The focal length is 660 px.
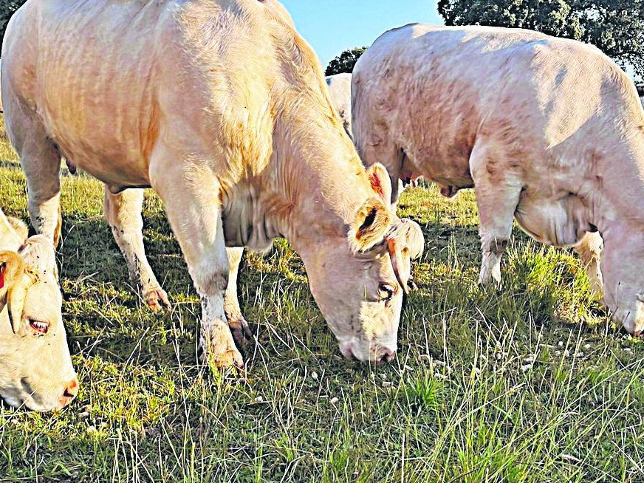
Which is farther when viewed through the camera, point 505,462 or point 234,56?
point 234,56

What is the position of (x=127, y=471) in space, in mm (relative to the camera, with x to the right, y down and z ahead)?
(-856, 1010, 2897)

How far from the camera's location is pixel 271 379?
13.3ft

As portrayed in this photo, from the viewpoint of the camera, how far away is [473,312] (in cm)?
525

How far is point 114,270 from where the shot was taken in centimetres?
584

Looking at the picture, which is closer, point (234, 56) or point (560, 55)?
point (234, 56)

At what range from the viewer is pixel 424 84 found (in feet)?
21.4

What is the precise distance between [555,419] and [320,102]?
7.48 feet

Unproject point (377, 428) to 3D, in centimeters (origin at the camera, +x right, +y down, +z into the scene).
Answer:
(29, 101, 362)

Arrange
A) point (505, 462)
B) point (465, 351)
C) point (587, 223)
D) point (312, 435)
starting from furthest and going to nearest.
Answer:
point (587, 223)
point (465, 351)
point (312, 435)
point (505, 462)

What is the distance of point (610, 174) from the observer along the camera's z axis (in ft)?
17.5

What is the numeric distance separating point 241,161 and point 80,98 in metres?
1.41

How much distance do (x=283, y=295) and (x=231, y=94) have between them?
172 cm

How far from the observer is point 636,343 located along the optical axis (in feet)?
16.8

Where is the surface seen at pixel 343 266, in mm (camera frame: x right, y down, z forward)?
(124, 152, 3992)

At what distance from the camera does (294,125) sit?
13.4ft

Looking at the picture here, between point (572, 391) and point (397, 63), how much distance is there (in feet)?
12.9

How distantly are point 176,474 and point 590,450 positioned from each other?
205cm

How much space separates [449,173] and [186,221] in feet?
11.0

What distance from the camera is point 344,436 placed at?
3400mm

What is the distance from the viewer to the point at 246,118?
3964 mm

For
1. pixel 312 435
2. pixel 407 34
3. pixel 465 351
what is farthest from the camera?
pixel 407 34

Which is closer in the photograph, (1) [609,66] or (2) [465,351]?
(2) [465,351]
